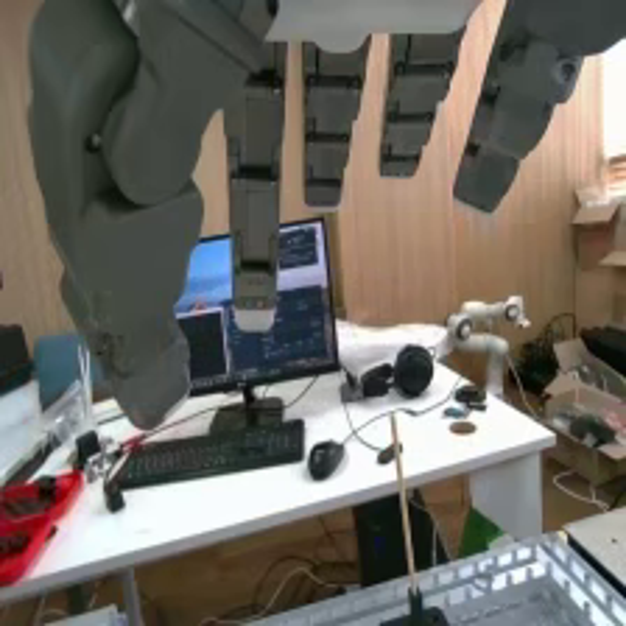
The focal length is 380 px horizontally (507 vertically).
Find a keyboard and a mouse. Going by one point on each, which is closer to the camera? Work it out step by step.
Keyboard: at (283, 445), depth ≈ 87.6 cm
Mouse: at (325, 459), depth ≈ 77.0 cm
Depths: 77.0 < 87.6
Closer: mouse
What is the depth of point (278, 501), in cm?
71.6
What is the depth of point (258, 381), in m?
1.030
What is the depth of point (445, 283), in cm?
270.2
